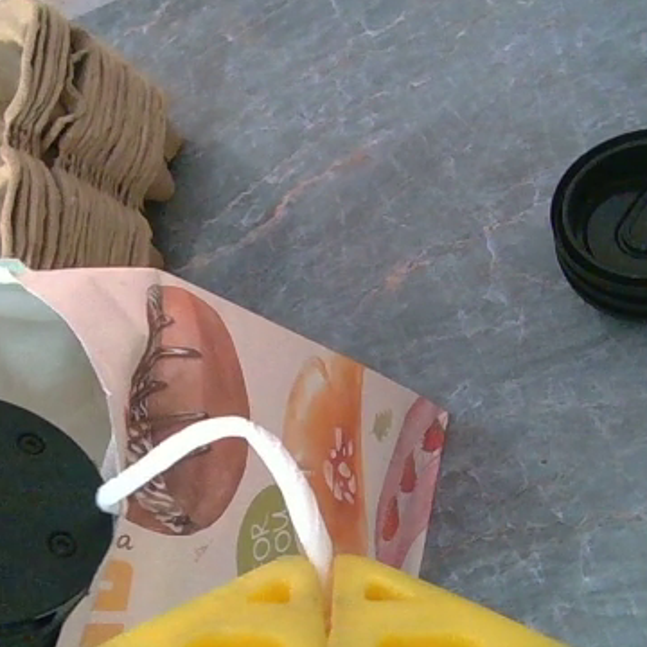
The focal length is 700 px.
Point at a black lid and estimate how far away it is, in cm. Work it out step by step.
Position in the image: (626, 236)
Edge pixels: (625, 135), (635, 315)
Size in pixels = √((635 - 625)² + (315 - 135)²) = 180 px
Real size ≈ 8.9 cm
Distance from the camera = focal length × real size / size in pixels = 700 × 8.9 / 180 = 34.6 cm
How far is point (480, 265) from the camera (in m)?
0.409
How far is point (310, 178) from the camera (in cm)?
49.5
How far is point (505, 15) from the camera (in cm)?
45.6
